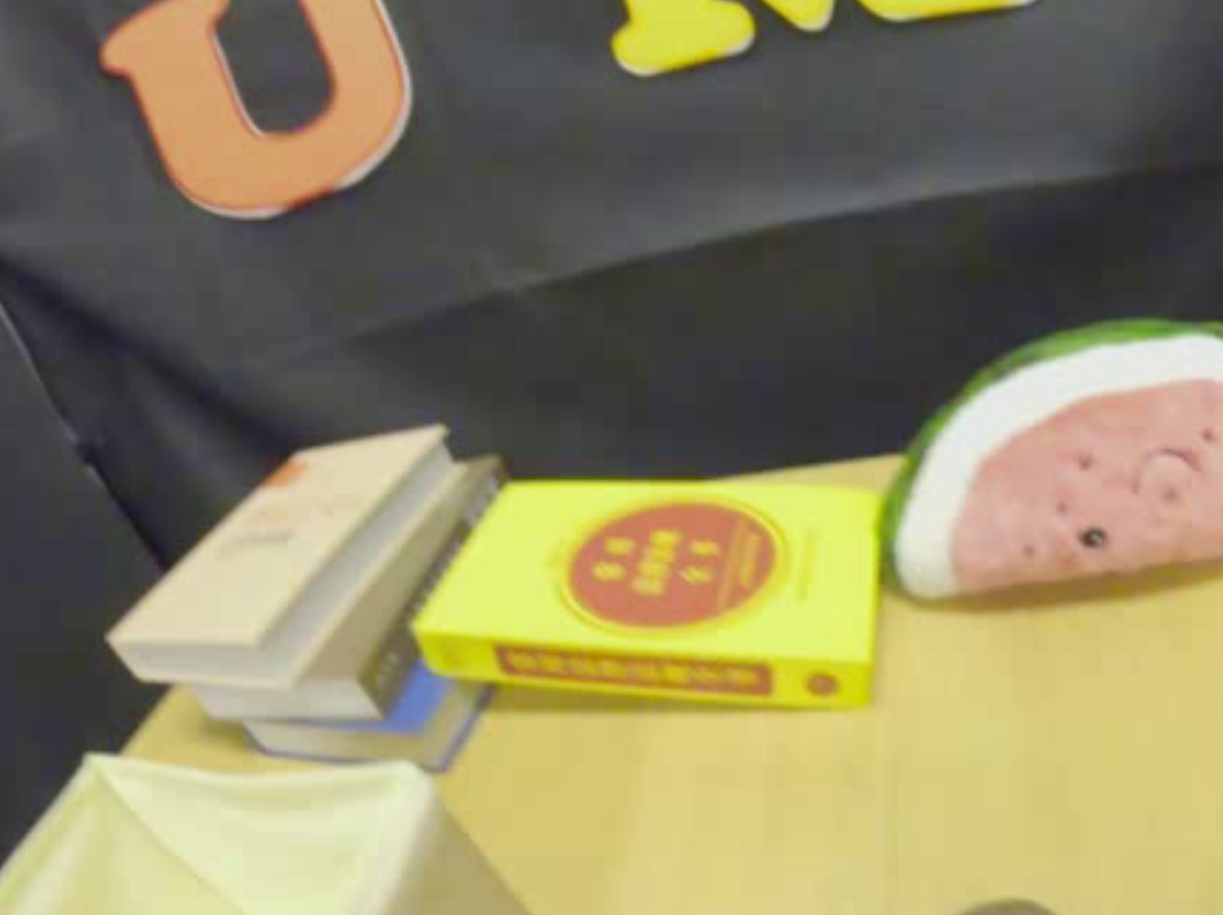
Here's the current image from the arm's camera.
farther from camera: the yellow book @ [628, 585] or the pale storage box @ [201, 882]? The yellow book.
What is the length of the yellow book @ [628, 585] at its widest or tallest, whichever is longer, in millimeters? 255 mm.
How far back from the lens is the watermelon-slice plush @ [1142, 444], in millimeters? 422 mm.
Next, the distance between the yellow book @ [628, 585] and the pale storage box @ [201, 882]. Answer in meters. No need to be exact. 0.30 m.
